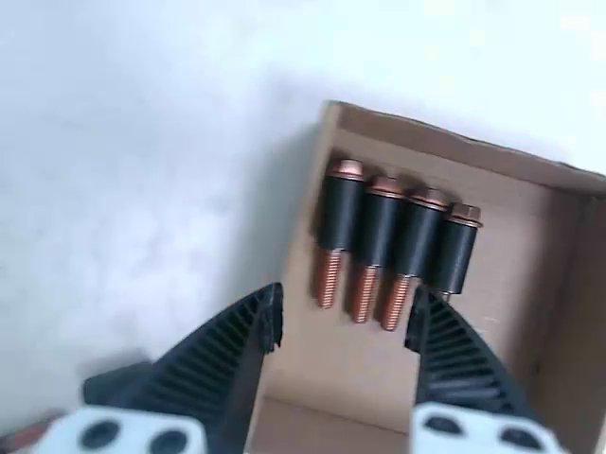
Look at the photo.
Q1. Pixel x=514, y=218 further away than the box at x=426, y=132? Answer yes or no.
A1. yes

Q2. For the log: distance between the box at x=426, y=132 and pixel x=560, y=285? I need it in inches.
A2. 4.7 inches

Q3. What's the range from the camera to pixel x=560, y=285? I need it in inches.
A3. 8.8 inches

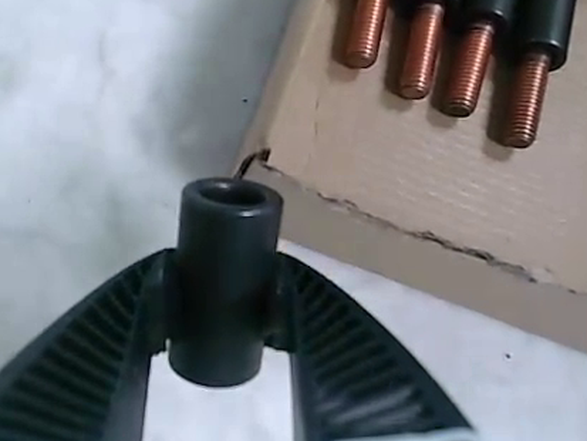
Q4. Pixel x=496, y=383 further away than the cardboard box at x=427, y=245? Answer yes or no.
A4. yes

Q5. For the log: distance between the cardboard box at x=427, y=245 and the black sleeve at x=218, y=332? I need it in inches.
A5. 2.1 inches

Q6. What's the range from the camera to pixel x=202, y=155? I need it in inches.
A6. 7.3 inches

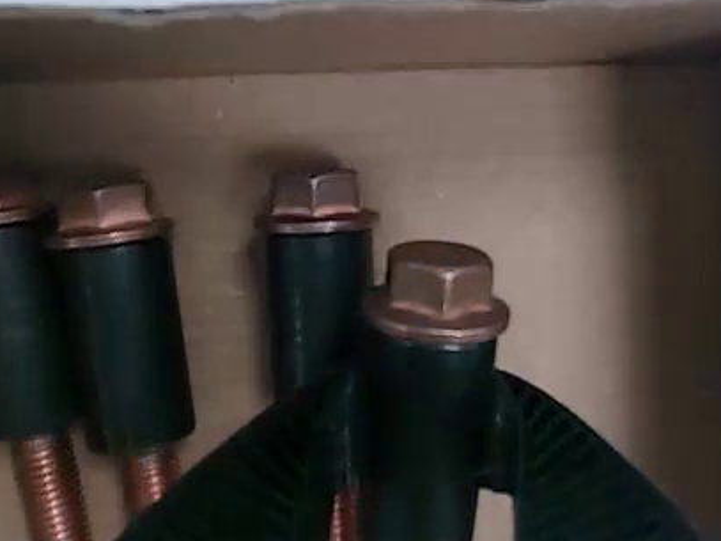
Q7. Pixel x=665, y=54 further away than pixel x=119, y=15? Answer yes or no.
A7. yes

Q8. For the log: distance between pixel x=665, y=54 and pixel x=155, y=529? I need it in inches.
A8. 4.0 inches

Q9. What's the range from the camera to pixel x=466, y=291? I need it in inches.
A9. 4.4 inches

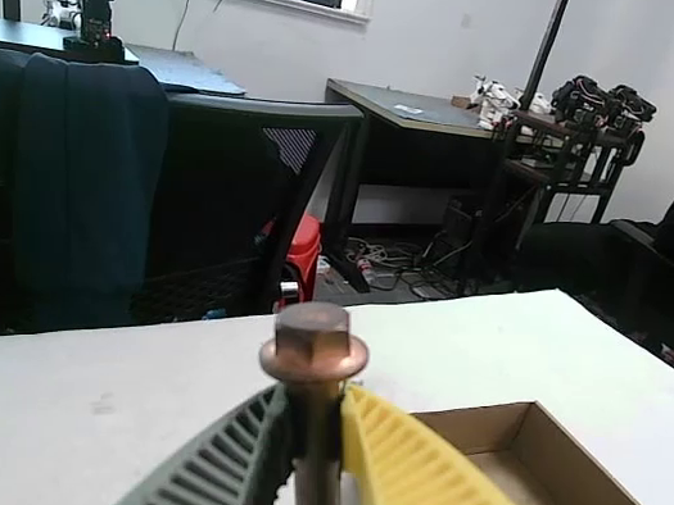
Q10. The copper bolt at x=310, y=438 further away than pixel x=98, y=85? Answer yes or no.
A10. no

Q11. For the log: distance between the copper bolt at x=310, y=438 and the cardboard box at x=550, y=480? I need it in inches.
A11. 14.6 inches

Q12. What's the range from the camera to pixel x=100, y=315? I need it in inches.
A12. 21.1 inches

